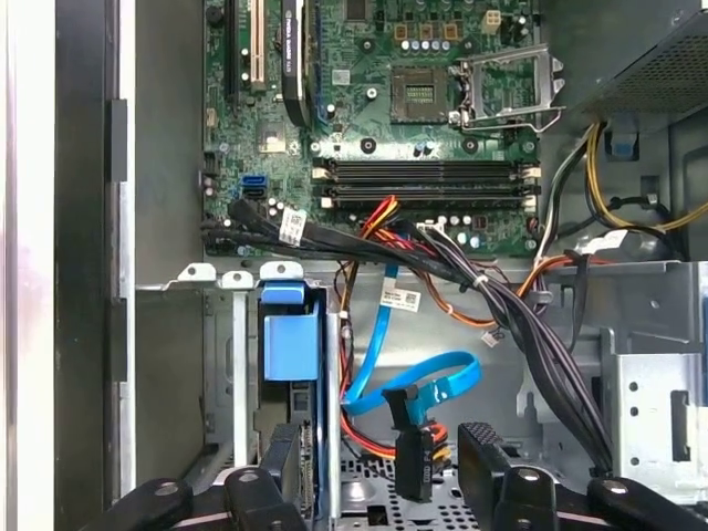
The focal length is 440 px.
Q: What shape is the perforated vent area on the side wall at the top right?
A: Roughly a slanted four-sided panel
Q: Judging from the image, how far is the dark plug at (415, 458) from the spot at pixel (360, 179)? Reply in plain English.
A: distance from the dark plug at (415, 458) to the spot at pixel (360, 179) is roughly 20.2 cm
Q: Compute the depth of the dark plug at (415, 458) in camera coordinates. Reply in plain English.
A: Along the camera's viewing axis, the dark plug at (415, 458) is 15.6 cm out.
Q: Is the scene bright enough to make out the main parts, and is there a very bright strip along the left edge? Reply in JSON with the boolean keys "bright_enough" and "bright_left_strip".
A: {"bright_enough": true, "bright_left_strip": true}
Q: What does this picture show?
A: It shows the inside of an open computer case with a green circuit board, bundles of cables and metal brackets, with black gripper parts along the bottom edge.
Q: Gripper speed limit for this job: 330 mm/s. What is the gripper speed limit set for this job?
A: The gripper speed limit is 330 mm/s.
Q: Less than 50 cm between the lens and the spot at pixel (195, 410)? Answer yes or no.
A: Yes
